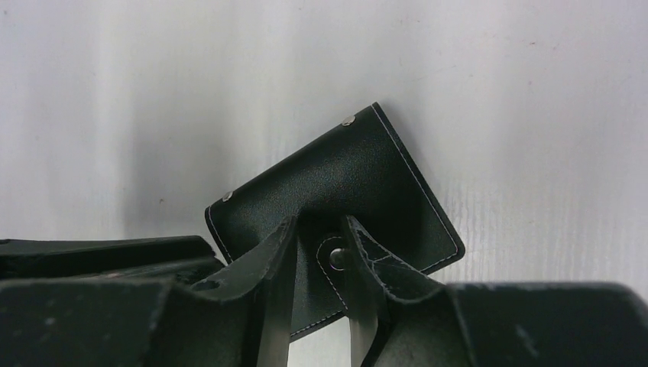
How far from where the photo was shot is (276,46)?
0.573 feet

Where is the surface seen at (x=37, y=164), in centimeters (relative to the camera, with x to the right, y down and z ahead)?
(-18.8, -1.4, 21.5)

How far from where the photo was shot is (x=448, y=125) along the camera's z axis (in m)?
0.16

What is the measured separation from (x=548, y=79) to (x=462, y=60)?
0.123 feet

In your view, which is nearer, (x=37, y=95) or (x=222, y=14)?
(x=222, y=14)

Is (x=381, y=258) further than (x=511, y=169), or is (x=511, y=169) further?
(x=511, y=169)

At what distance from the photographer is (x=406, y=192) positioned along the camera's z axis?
0.14 m

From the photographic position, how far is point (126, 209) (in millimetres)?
199

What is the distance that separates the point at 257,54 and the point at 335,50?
43 mm

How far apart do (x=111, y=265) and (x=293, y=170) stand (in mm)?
88

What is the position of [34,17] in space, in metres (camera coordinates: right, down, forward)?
(-0.187, -0.108, 0.213)

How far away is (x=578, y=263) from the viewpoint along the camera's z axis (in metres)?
0.14

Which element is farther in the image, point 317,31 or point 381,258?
point 317,31

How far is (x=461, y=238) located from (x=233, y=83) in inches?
5.62

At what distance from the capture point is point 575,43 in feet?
0.47

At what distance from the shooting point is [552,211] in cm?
14.6

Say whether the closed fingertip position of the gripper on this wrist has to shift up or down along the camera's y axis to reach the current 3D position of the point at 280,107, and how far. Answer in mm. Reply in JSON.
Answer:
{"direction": "up", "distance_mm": 58}

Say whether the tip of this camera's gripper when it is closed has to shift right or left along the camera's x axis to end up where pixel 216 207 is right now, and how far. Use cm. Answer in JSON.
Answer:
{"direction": "left", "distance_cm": 5.1}

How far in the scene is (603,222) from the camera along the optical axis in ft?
0.47

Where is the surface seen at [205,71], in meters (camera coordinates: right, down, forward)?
(-0.066, -0.064, 0.185)

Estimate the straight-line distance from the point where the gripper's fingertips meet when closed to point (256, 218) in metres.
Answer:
0.03

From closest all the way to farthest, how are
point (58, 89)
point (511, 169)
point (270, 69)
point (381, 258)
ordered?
point (381, 258), point (511, 169), point (270, 69), point (58, 89)

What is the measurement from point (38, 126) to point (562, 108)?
0.984ft

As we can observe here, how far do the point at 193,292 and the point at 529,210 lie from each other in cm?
15.4

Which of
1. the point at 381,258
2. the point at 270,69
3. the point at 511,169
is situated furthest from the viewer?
the point at 270,69

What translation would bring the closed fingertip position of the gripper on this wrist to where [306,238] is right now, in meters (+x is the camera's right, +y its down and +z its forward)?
(-0.006, 0.008, 0.004)

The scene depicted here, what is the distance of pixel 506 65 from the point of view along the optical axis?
0.490 ft
